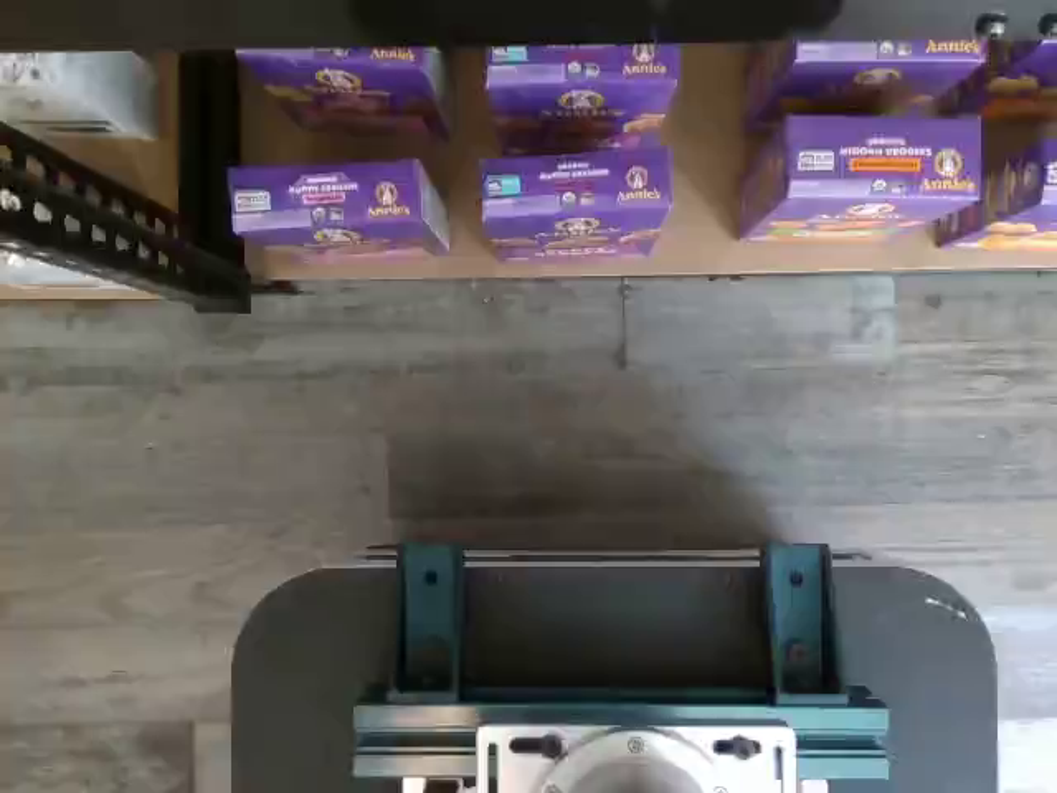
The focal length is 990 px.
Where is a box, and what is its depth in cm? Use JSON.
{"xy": [597, 202], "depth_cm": 72.0}
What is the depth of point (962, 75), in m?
0.754
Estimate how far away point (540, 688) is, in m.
0.671
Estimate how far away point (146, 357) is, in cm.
101.5
